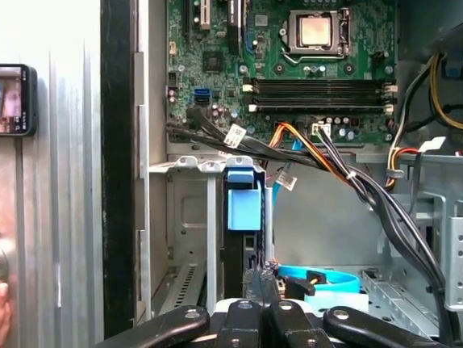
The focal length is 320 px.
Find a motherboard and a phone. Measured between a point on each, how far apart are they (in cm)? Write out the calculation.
Motherboard: pixel (276, 41), depth ≈ 34.0 cm
Phone: pixel (9, 85), depth ≈ 34.4 cm
Difference in the image plane ≈ 29.3 cm
Depth difference = 34.4 - 34.0 = 0.4 cm
Distance = √(difference in the image plane² + depth difference²) = √(29.3² + 0.4²) = 29.3 cm
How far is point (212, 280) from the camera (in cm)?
20.8
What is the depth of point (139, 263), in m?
0.194
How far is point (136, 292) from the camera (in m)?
0.193
